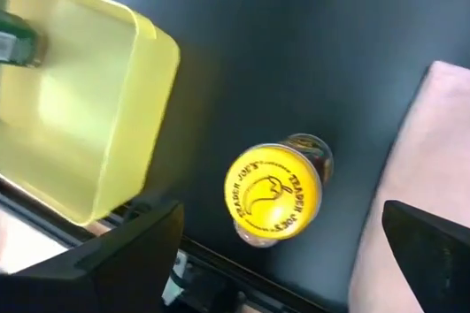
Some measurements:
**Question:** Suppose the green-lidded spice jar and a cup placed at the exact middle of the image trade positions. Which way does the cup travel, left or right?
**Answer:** Left.

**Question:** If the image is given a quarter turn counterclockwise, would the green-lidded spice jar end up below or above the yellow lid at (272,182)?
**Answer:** Below.

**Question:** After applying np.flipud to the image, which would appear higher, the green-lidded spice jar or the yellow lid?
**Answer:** The yellow lid.

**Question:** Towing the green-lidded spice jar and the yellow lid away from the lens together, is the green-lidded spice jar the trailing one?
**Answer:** No.

